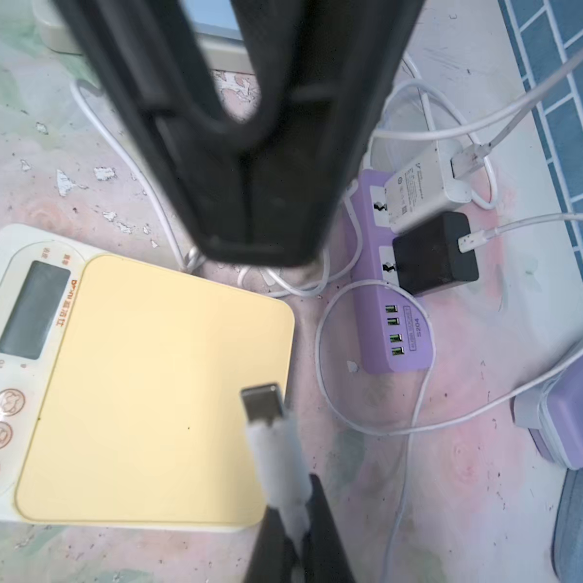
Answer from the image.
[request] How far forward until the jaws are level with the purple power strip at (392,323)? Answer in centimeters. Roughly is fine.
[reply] 17 cm
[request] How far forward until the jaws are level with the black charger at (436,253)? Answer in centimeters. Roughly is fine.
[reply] 16 cm
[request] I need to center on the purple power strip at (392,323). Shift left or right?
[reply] right
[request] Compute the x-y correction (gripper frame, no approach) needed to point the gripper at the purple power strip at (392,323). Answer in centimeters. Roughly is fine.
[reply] 8 cm right / 5 cm down
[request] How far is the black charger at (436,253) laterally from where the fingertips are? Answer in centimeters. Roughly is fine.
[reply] 10 cm right
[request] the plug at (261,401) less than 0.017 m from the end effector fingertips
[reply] no
